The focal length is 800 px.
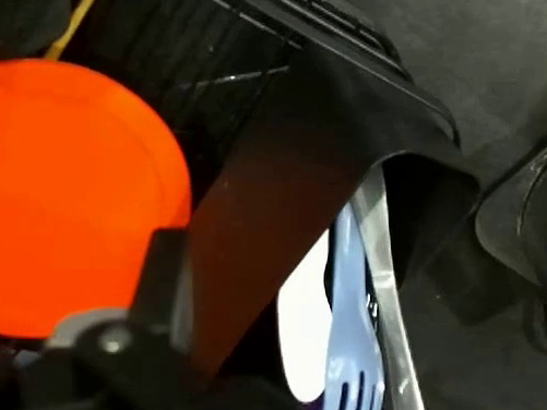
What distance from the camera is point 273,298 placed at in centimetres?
32.1

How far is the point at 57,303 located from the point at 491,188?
0.264 m

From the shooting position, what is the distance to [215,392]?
0.096m

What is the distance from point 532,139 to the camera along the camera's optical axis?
46.8 cm

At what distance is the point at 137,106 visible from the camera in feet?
1.281

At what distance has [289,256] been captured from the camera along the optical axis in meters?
0.318

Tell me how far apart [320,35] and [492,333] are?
0.331 meters

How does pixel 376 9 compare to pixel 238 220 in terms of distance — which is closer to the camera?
pixel 238 220

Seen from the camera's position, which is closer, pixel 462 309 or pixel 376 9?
pixel 376 9

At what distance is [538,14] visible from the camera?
0.423 metres

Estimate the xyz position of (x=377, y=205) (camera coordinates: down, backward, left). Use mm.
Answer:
(0, -341, -44)

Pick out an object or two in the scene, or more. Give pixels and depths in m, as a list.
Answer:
- blue fork [349,326]: 0.335 m
- orange plate [35,200]: 0.405 m

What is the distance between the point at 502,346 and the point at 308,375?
0.960ft

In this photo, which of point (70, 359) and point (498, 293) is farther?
point (498, 293)

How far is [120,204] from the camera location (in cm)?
41.7

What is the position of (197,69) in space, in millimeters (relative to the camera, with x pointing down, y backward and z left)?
(-72, -422, 41)

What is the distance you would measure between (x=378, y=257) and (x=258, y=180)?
0.064m

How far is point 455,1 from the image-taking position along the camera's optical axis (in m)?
0.420
